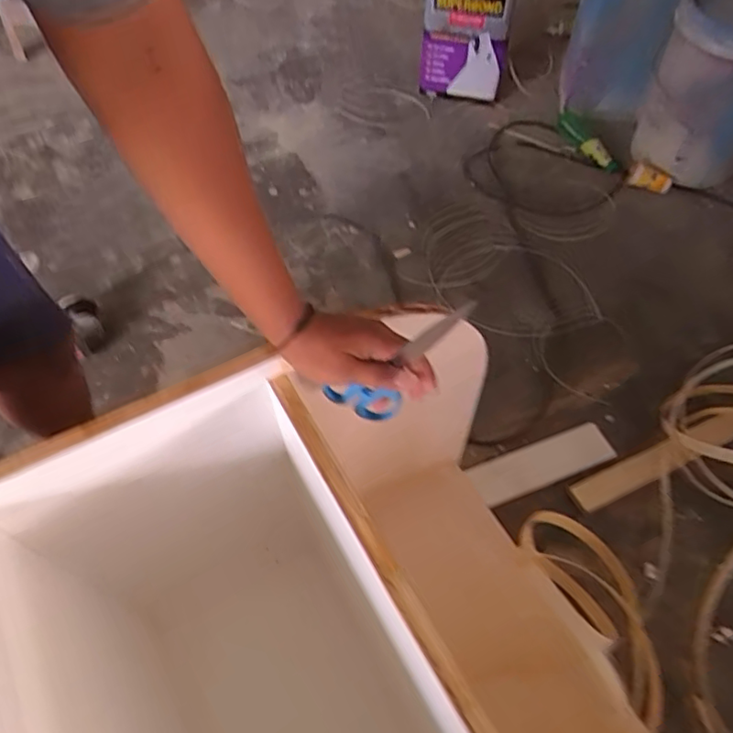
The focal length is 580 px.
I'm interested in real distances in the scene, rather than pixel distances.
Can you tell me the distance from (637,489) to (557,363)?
321 millimetres

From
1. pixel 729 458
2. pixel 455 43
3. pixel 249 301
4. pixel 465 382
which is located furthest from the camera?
pixel 455 43

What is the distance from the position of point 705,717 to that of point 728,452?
0.442m

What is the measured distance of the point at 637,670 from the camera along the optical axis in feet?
2.778

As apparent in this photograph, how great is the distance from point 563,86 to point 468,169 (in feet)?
1.445

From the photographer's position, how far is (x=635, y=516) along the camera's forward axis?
1.073 metres

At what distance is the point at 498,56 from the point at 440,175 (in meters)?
0.380

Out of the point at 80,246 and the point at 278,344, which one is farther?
the point at 80,246

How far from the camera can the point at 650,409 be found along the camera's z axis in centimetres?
117.8

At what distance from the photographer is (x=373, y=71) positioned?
1898mm

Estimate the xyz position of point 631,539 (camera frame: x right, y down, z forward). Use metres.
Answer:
(0.482, 0.314, 1.049)

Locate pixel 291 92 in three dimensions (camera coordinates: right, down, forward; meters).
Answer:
(-0.229, -0.836, 1.831)

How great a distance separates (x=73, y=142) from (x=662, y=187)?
1615mm

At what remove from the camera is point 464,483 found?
1.039m

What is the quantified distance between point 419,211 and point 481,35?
56.2cm

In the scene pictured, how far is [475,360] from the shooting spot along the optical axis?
76.9cm

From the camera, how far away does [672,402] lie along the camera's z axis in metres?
1.143

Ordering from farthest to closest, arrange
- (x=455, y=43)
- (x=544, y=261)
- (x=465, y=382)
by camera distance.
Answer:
1. (x=455, y=43)
2. (x=544, y=261)
3. (x=465, y=382)

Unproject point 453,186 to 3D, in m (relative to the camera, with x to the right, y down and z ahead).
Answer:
(0.229, -0.476, 1.581)

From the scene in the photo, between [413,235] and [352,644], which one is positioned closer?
[352,644]

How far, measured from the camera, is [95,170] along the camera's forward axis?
1583 millimetres

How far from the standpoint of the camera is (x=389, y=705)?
2.963 feet

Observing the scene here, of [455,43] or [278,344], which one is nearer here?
[278,344]
